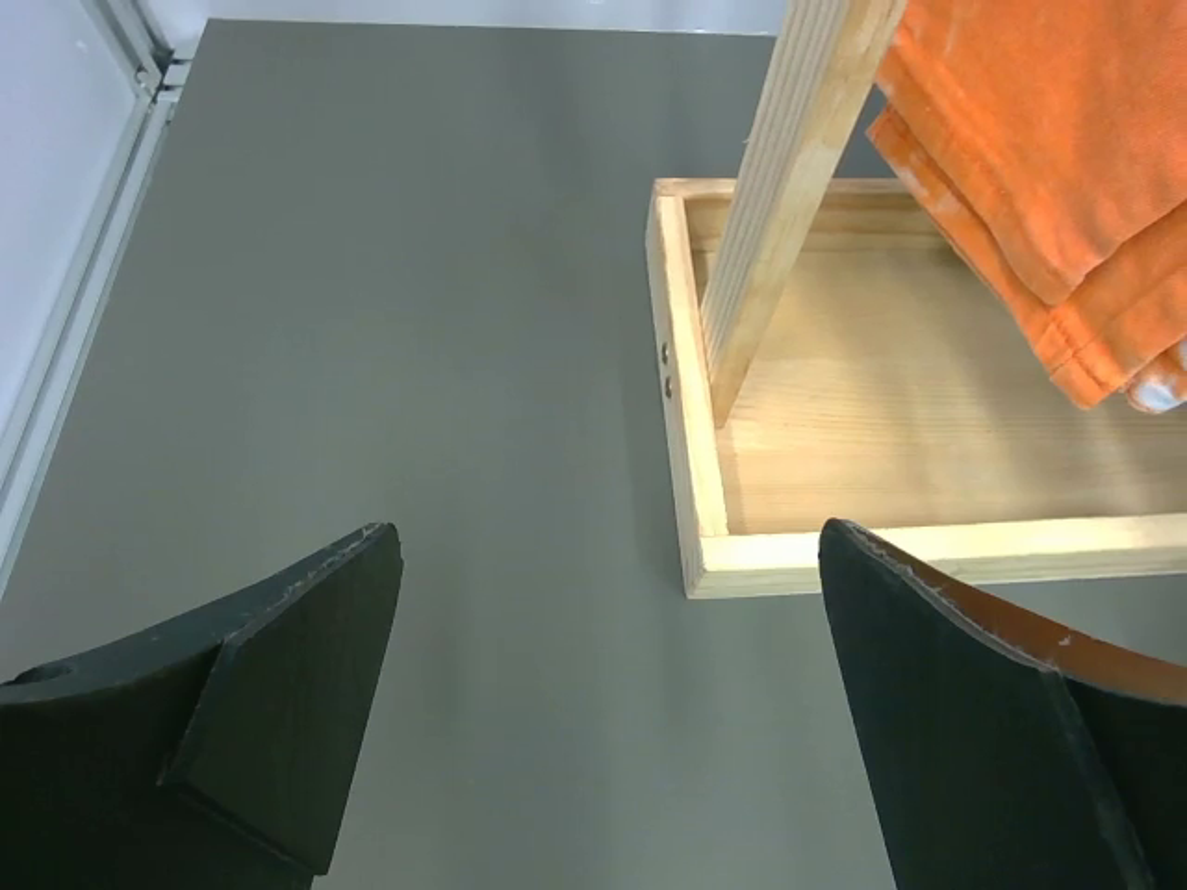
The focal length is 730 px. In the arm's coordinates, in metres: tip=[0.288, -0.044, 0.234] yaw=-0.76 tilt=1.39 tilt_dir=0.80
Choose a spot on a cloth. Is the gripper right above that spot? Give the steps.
Cloth: at (1032, 125)
Going straight down, the gripper lands at: (584, 716)
Offset right in the image ≈ 0.143 m
Offset up in the image ≈ 0.156 m
Image right, in the arm's axes = (cos(yaw), sin(yaw)) = (cos(-0.76), sin(-0.76)) = (0.725, -0.689)
Image up, in the arm's axes = (-sin(yaw), cos(yaw)) = (0.689, 0.725)
Move = offset right × image right + offset up × image up = 0.143 × (0.725, -0.689) + 0.156 × (0.689, 0.725) = (0.211, 0.015) m
Target = tip + move = (0.288, -0.044) + (0.211, 0.015) = (0.499, -0.029) m
Length of the move = √(0.211² + 0.015²) = 0.212 m
Lined up (within 0.02 m)? 0.212 ≥ 0.02, so no
